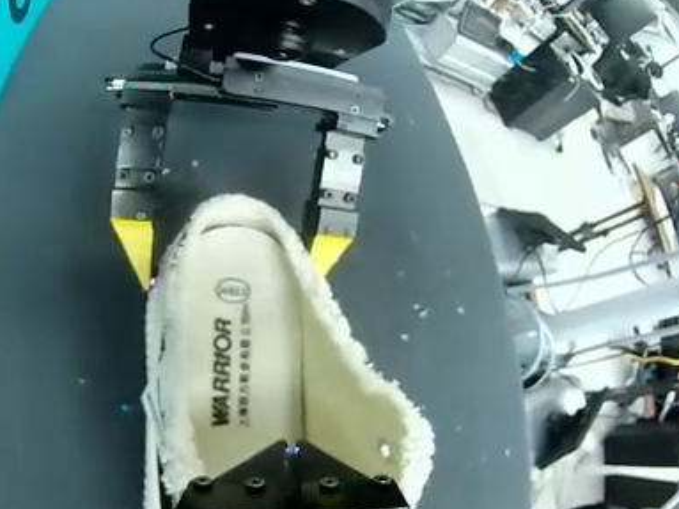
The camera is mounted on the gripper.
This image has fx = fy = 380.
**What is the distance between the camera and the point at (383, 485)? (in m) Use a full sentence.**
The point at (383, 485) is at a depth of 0.079 meters.

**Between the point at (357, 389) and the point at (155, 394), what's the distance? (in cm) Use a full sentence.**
The actual distance between the point at (357, 389) and the point at (155, 394) is close to 7.8 centimeters.

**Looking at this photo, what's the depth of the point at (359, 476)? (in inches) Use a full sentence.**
From the viewpoint of this photo, the point at (359, 476) is 3.3 inches away.

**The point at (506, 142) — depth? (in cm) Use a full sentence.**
Looking through the camera, the point at (506, 142) is about 205.5 centimeters away.

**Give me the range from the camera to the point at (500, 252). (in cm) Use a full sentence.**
The distance from the camera to the point at (500, 252) is 104.6 centimeters.

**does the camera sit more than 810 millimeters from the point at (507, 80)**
Yes.

